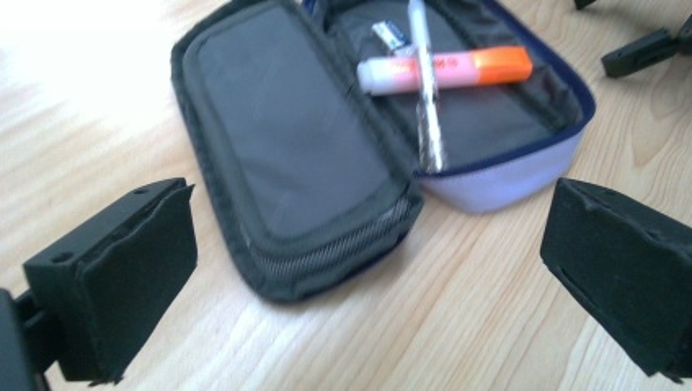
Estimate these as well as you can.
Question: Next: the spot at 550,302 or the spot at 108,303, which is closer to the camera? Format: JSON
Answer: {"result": "spot at 108,303"}

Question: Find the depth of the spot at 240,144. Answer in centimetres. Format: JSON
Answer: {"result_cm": 21.2}

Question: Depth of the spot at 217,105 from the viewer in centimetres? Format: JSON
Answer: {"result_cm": 22.5}

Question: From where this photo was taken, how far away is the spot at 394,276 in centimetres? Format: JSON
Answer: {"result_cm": 19.3}

